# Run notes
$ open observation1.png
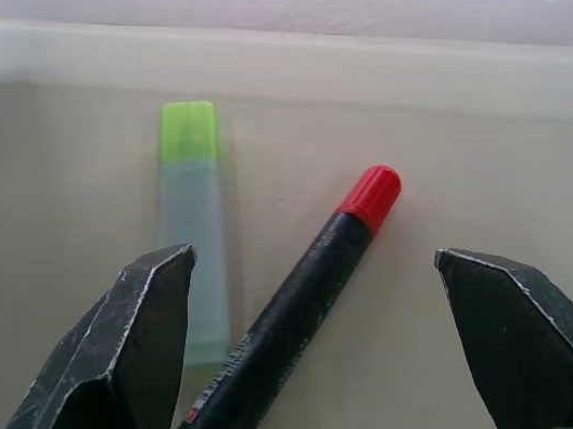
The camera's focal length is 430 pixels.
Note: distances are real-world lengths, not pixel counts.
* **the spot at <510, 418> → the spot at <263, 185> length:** 11 centimeters
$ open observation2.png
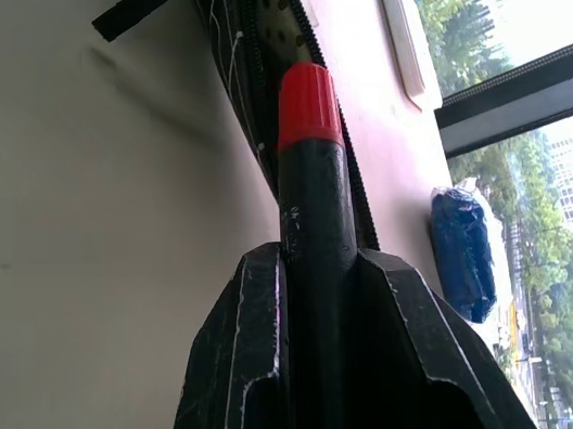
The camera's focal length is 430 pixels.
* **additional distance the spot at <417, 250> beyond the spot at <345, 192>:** 33 centimeters
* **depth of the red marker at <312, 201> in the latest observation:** 9 centimeters
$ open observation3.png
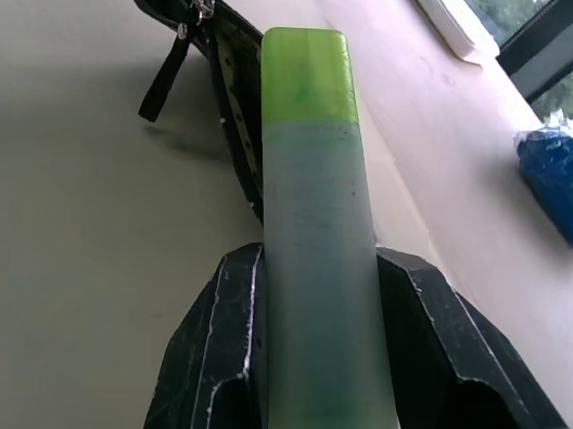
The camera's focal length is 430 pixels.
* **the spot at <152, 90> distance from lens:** 21 centimeters
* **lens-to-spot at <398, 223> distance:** 30 centimeters
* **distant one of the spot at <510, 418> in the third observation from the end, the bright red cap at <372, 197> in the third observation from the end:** The bright red cap at <372, 197> in the third observation from the end
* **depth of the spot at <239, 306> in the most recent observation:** 7 centimeters
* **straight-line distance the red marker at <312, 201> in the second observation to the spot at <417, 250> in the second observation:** 36 centimeters
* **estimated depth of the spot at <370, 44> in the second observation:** 51 centimeters
